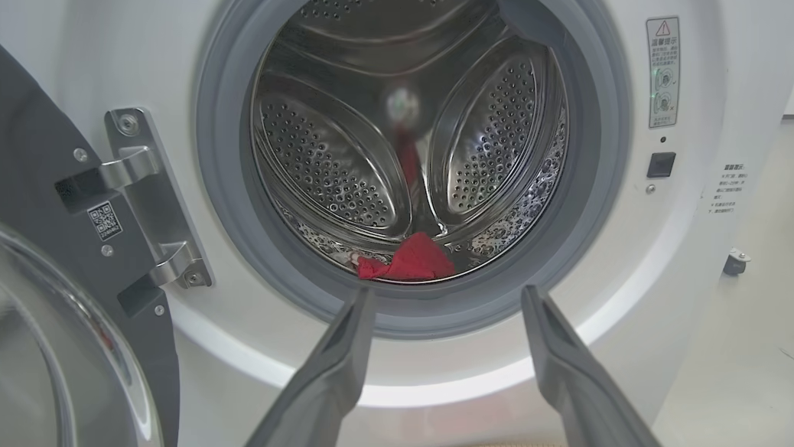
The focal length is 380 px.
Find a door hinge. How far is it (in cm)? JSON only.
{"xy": [138, 174], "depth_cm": 23.4}
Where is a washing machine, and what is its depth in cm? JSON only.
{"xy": [236, 119], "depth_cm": 24.5}
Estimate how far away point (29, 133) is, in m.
0.168
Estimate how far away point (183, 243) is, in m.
0.275
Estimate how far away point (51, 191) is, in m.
0.179
